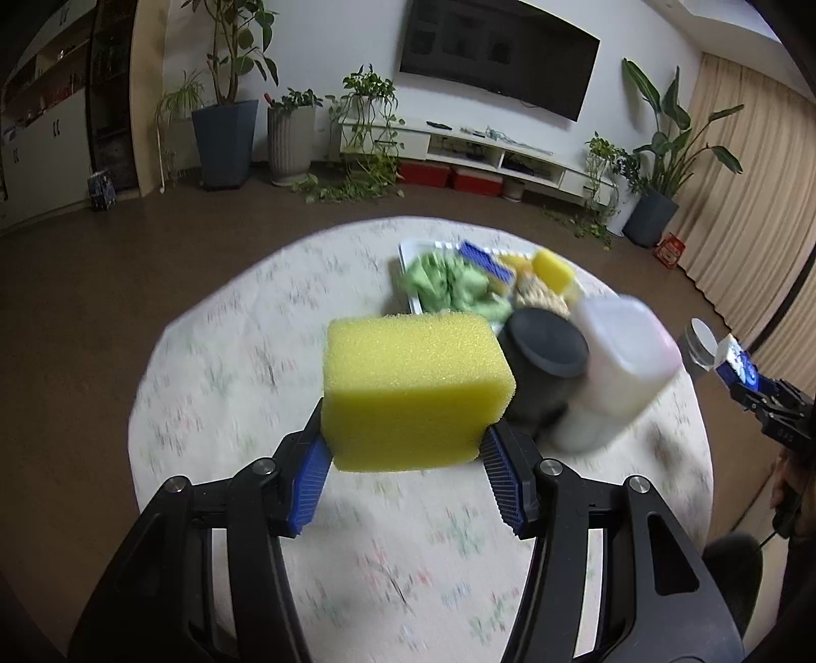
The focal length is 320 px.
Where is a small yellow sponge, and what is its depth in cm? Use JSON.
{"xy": [414, 390], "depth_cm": 8.0}
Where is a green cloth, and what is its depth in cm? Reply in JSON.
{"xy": [446, 281], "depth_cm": 33.0}
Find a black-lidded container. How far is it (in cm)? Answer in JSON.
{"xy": [545, 348], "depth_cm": 17.7}
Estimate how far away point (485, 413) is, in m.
0.09
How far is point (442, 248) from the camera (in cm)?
41.0
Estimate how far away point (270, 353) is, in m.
0.27
